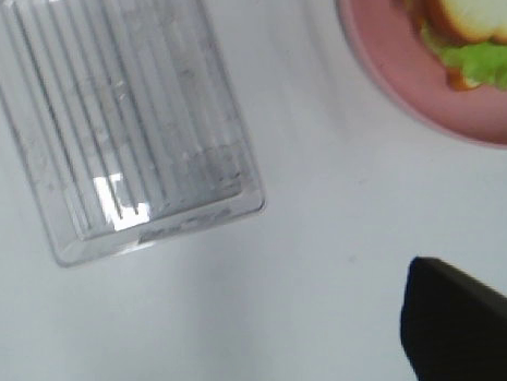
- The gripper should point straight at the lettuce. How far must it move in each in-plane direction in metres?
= 0.203 right / 0.005 up
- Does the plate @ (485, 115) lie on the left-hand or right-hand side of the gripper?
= right
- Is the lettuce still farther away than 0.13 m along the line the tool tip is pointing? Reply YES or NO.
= YES.
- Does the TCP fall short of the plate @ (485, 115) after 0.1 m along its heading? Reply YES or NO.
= YES.
